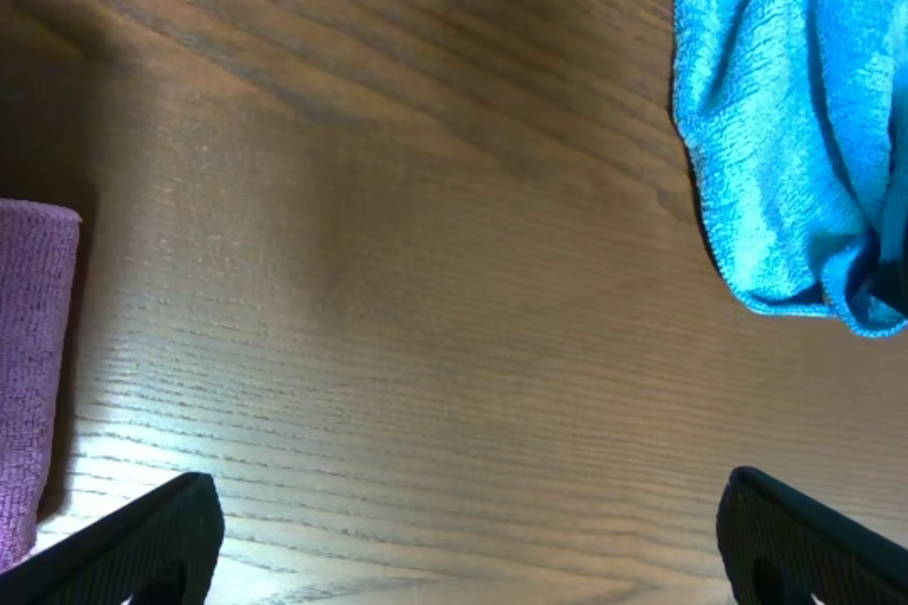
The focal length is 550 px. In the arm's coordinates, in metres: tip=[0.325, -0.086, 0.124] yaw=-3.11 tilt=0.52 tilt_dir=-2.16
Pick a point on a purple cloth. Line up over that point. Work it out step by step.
Purple cloth: pixel (10, 370)
Where the gripper would land: (354, 373)
Offset right in the picture ≈ -0.108 m
Offset up in the picture ≈ 0.009 m
Picture right, in the arm's axes = (cos(yaw), sin(yaw)) = (cos(-3.11), sin(-3.11)) = (-1.000, -0.032)
Picture up, in the arm's axes = (-sin(yaw), cos(yaw)) = (0.032, -1.000)
Move = offset right × picture right + offset up × picture up = -0.108 × (-1.000, -0.032) + 0.009 × (0.032, -1.000) = (0.108, -0.006) m
Target = tip + move = (0.325, -0.086) + (0.108, -0.006) = (0.433, -0.092) m
Distance to move = √(0.108² + (-0.006)²) = 0.108 m
Lined up before the move (within 0.02 m)? 0.108 ≥ 0.02, so no
